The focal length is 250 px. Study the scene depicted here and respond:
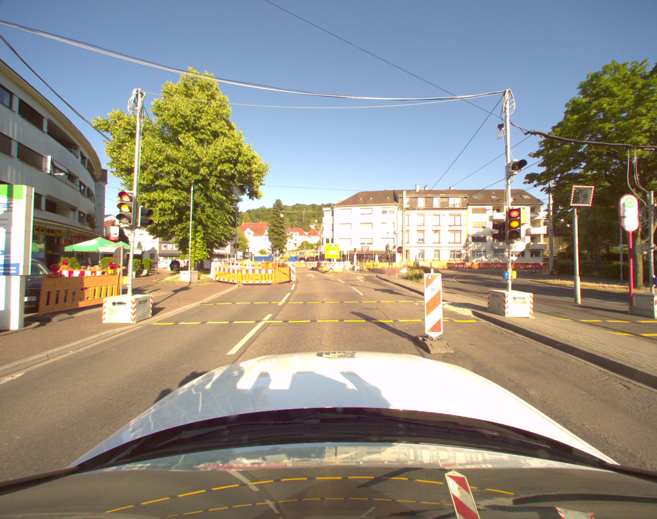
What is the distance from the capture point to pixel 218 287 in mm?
13870

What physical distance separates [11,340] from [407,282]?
49.8 ft

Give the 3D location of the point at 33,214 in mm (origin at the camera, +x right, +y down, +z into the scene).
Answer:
(-6500, -942, 5331)

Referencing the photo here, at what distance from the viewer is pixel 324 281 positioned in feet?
56.8

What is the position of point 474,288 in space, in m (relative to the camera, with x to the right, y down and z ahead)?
(8.14, 1.74, 14.17)

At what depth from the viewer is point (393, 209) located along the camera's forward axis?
47.9 m

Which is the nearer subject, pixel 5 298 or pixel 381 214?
pixel 5 298

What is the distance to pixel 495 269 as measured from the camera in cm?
3804

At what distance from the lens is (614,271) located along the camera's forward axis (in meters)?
20.0

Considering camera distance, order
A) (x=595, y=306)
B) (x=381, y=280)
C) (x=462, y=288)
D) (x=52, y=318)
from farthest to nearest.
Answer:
1. (x=381, y=280)
2. (x=462, y=288)
3. (x=595, y=306)
4. (x=52, y=318)

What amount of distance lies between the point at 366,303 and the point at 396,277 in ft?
37.3

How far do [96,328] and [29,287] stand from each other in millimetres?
1628

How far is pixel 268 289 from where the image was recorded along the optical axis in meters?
13.1

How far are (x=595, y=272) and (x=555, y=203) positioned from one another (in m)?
14.5

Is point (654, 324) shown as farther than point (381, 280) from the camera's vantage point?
No

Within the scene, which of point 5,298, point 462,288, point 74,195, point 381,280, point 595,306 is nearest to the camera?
point 5,298

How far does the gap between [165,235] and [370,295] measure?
15.8m

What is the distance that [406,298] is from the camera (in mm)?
9500

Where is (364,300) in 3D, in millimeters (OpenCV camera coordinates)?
(1169, 1569, 9239)

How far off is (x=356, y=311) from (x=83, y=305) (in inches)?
317

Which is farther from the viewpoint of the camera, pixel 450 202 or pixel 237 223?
pixel 450 202

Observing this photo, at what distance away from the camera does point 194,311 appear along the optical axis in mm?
7719

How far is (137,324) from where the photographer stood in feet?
19.8
